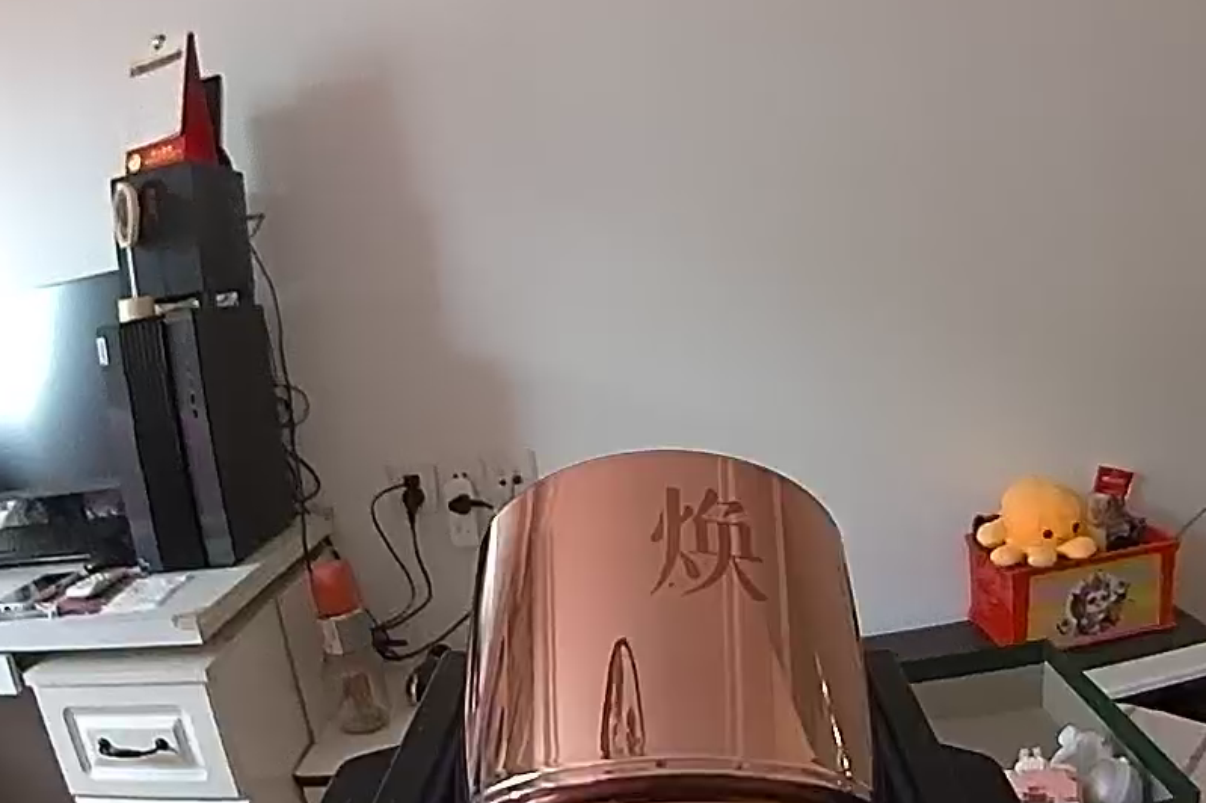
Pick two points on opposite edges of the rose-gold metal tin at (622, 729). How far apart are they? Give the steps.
True size ≈ 4.0 cm
Opposite edges: (465, 729), (870, 729)
Apparent size = 870 - 465 = 405 px
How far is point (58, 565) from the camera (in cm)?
123.6
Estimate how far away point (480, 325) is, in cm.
149.6
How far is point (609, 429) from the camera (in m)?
1.525
